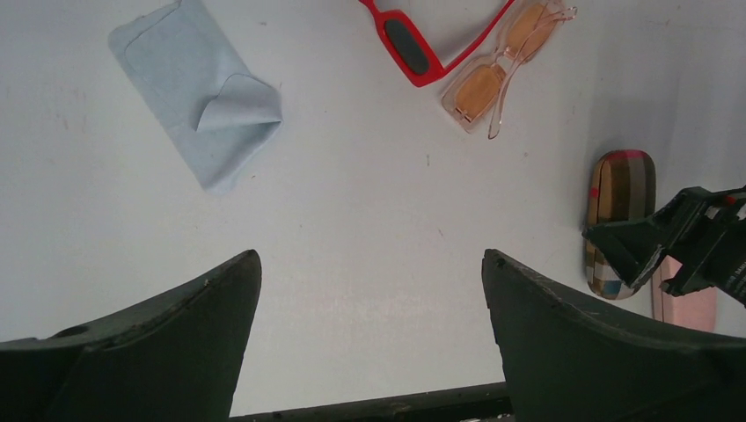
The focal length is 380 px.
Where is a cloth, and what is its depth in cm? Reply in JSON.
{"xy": [213, 105], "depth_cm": 28.4}
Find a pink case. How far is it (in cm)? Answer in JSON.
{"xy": [687, 311], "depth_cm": 43.4}
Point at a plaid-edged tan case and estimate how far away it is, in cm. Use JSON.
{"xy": [623, 184], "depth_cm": 37.4}
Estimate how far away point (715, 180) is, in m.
0.453
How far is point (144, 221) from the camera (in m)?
0.289
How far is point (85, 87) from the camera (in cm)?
26.4
